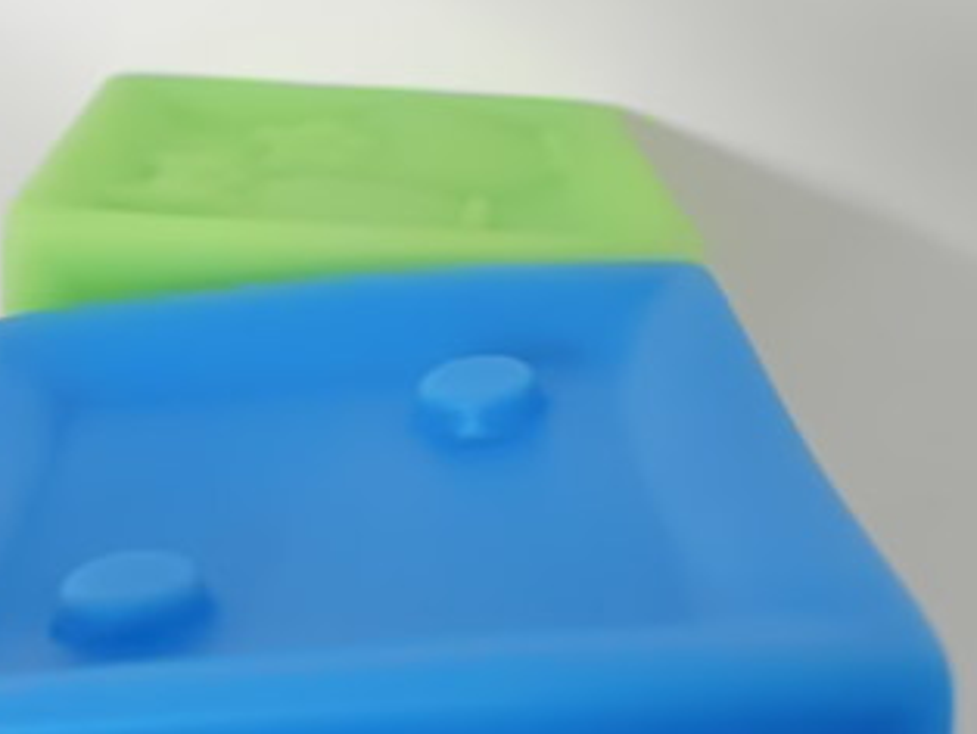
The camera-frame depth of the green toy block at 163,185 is 128 mm.
